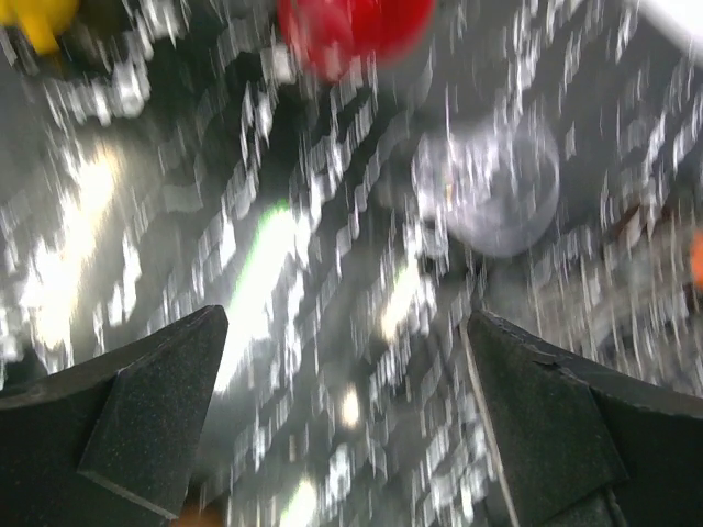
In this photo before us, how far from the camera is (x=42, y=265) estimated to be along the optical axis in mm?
306

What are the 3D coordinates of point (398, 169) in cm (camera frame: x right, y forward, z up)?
(3.8, 35.9, 8.2)

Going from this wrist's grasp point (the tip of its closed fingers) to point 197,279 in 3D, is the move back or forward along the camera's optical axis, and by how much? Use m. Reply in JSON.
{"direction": "forward", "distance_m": 0.190}

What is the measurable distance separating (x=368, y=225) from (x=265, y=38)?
161 mm

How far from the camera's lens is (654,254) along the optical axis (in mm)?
461

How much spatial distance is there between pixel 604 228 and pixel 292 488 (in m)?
0.409

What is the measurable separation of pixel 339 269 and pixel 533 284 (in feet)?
0.663

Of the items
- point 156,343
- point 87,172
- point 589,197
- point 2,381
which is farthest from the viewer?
point 589,197

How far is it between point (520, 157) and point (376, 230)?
5.90 inches

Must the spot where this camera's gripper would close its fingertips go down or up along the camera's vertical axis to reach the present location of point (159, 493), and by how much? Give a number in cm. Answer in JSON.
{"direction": "down", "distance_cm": 3.4}

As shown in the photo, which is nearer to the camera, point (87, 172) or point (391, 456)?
point (87, 172)

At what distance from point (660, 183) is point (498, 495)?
0.391m

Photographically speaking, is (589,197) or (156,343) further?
(589,197)

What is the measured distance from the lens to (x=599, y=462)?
7.7cm

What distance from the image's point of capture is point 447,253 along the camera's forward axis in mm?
394

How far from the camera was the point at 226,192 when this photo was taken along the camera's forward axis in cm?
32.7

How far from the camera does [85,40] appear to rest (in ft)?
0.908

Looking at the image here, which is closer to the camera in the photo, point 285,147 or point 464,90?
point 285,147

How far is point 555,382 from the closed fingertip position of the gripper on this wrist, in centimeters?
7.3

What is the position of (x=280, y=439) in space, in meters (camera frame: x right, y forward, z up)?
(-0.068, 0.400, -0.161)

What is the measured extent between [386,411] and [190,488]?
19.4cm

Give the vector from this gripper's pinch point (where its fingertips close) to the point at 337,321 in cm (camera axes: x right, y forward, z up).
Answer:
(-1.2, 23.3, -2.8)

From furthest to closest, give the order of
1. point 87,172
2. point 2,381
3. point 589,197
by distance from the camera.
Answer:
1. point 589,197
2. point 2,381
3. point 87,172

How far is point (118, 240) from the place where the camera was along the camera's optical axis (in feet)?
1.034

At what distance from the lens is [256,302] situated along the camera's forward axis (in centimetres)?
35.7

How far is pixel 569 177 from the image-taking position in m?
0.407

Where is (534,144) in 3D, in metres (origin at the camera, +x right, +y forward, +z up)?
(0.165, 0.387, 0.112)
